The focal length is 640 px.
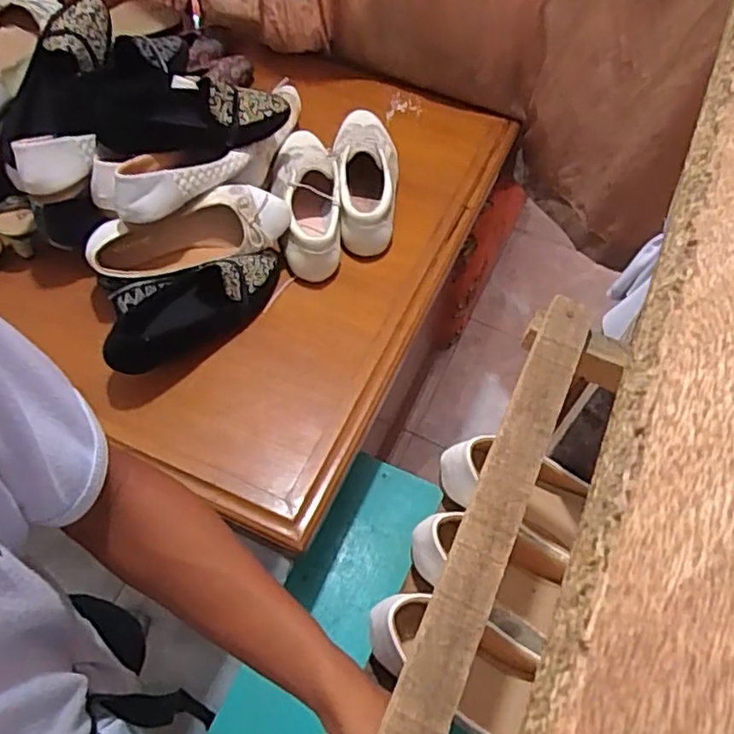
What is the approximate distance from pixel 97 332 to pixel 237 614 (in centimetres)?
53.3

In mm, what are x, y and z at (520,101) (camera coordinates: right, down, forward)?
(239, -413, 1003)

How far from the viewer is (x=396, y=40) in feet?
3.329

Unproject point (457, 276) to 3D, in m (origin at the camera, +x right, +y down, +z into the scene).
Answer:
(0.201, -0.201, 1.435)

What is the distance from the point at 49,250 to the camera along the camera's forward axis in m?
0.808

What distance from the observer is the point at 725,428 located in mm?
113

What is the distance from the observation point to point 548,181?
1061 millimetres

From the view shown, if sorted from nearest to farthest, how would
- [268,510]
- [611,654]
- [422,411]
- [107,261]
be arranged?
[611,654] → [268,510] → [107,261] → [422,411]

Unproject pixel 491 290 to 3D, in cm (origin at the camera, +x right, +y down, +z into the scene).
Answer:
(36.5, -22.5, 189.3)

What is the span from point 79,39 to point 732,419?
90.2 centimetres

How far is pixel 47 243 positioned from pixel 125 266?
0.117 metres

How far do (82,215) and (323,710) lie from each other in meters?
0.653

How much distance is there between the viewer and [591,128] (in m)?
0.952

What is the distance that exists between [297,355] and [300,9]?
0.600 metres

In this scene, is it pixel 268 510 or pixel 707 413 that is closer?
pixel 707 413

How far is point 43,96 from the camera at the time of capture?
0.765m

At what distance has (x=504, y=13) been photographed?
0.908 metres

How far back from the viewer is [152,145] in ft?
2.455

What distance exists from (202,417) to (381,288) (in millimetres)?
285

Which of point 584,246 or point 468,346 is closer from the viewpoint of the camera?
point 584,246

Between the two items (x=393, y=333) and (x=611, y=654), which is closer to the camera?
(x=611, y=654)

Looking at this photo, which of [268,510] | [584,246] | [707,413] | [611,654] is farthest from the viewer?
[584,246]

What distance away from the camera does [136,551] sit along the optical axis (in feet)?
1.368
